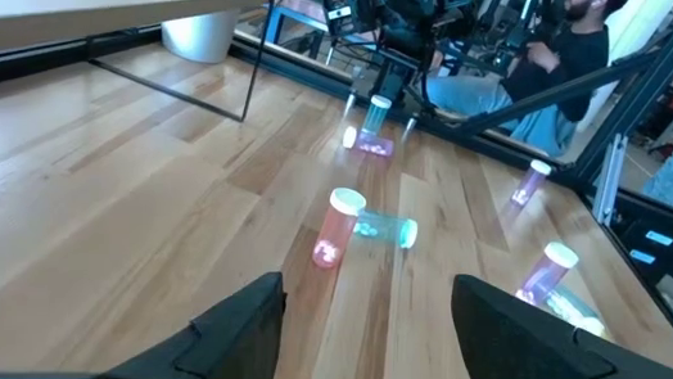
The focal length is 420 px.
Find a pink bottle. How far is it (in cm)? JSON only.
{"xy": [348, 203], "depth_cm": 30.2}
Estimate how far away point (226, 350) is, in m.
0.065
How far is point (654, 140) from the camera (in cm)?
519.7
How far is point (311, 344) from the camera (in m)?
0.265
